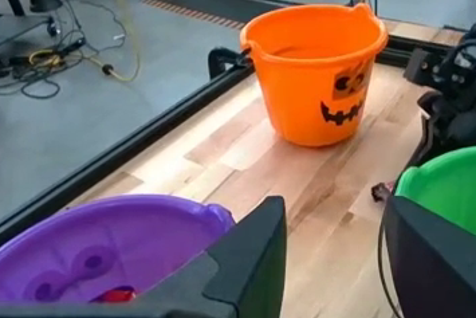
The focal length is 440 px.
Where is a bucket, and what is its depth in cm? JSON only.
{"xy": [313, 44], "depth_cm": 57.5}
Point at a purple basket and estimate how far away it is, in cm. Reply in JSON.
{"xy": [120, 242], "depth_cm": 29.2}
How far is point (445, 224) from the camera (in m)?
0.09
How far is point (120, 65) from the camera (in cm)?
273.8
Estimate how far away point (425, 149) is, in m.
0.41
